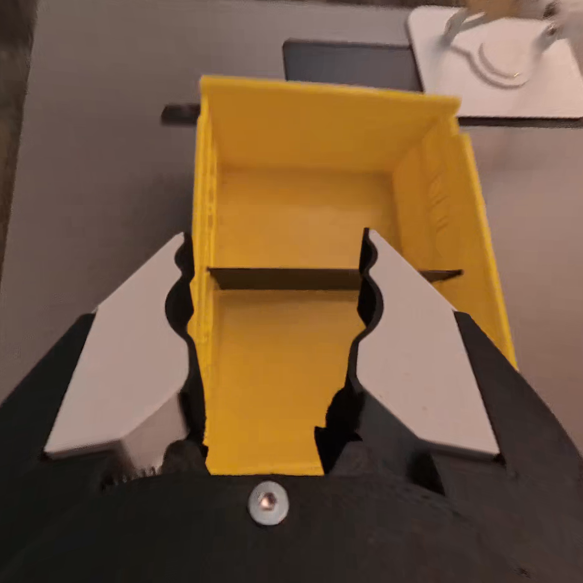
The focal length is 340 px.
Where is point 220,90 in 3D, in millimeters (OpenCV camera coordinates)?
(-55, -158, 254)

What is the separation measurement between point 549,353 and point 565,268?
9.7cm

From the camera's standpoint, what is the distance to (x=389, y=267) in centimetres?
10.8

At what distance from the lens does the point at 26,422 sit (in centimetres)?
6.6

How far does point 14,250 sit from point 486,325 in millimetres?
395

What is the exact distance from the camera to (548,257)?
382mm

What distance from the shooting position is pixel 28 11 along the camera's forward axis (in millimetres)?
1129

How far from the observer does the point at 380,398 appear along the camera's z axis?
0.234 ft

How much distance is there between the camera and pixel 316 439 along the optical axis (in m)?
0.308

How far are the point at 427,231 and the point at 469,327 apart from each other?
0.822 ft

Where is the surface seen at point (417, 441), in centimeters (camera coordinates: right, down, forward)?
(2.2, 2.6, 6.5)

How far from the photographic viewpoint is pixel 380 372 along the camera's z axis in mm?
77

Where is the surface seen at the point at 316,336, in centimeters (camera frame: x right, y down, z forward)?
(2.3, 3.9, 32.3)

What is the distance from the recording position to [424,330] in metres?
0.087

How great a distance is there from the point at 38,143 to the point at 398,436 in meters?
0.404

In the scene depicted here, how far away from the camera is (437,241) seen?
1.003ft
